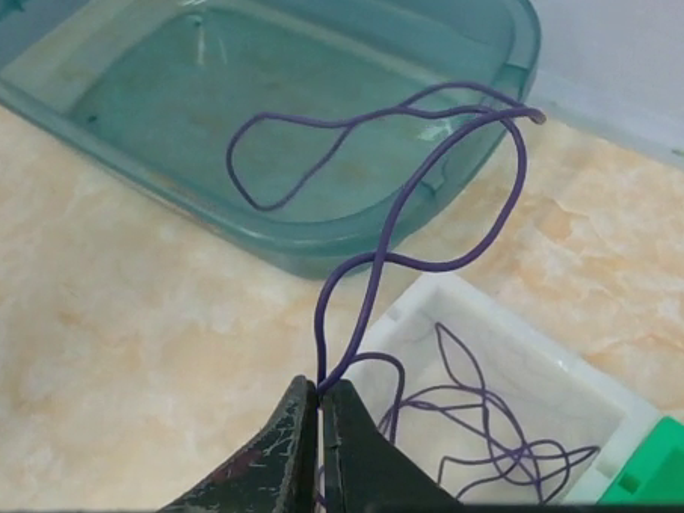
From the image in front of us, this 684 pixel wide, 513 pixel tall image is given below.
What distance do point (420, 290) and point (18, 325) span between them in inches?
10.61

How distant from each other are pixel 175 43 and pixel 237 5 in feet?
0.210

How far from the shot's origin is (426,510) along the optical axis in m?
0.033

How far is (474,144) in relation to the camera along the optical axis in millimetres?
360

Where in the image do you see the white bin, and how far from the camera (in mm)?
(594, 387), 275 mm

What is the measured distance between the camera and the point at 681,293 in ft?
1.250

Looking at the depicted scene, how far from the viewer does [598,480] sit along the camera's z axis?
252mm

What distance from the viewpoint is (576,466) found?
0.292m

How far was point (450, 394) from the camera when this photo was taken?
1.137 ft

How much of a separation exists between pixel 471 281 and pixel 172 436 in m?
0.199

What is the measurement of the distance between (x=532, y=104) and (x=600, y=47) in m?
0.063

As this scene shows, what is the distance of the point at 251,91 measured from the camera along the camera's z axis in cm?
51.7

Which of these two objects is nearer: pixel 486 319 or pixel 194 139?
pixel 486 319

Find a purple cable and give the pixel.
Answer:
[379,248]

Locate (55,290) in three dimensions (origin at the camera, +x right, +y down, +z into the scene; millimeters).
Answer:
(-189, 23, 430)

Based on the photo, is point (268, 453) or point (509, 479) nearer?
point (268, 453)

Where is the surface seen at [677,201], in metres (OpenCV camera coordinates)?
(0.215, -0.035, 0.419)

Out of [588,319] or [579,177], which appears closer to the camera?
[588,319]

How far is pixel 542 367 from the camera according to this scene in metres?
0.289
